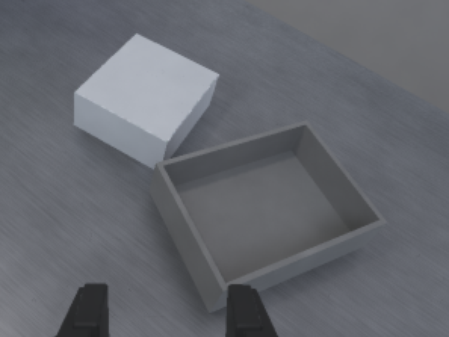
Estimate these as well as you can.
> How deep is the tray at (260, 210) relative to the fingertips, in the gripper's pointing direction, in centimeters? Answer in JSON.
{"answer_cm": 23}
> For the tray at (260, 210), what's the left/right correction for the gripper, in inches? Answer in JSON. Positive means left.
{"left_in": -3}
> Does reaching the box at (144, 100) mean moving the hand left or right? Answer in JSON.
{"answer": "left"}
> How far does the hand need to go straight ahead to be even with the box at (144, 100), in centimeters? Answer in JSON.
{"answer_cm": 25}
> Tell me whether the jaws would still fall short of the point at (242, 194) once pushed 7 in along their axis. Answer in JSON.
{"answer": true}
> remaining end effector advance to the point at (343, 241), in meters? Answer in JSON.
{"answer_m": 0.18}
